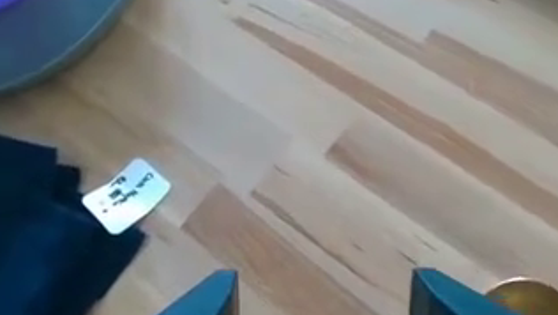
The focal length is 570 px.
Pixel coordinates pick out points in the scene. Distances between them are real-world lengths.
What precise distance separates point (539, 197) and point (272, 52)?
0.195 metres

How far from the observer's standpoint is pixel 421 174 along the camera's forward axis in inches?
13.97

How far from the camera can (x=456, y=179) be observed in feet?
1.150

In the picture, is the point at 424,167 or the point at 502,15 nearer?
the point at 424,167

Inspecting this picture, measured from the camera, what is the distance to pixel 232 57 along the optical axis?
0.404 metres

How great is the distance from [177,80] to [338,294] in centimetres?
18.4

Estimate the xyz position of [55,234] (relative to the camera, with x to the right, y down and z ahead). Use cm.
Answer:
(-14.0, 4.8, 35.6)

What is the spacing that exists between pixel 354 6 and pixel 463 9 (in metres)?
0.073

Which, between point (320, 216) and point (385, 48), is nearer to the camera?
point (320, 216)

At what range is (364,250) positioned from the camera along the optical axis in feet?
1.123

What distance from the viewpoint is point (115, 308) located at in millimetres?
349

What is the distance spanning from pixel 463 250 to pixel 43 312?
0.834ft

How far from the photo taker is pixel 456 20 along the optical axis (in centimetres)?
39.1

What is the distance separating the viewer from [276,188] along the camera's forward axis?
0.364 meters

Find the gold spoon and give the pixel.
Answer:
[518, 308]

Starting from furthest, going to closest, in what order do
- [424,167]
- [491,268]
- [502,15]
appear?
1. [502,15]
2. [424,167]
3. [491,268]

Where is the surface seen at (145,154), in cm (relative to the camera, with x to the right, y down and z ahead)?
(-8.9, -0.1, 38.6)

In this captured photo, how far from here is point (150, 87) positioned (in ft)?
1.327

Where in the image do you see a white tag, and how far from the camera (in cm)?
[122, 197], 37.5 cm
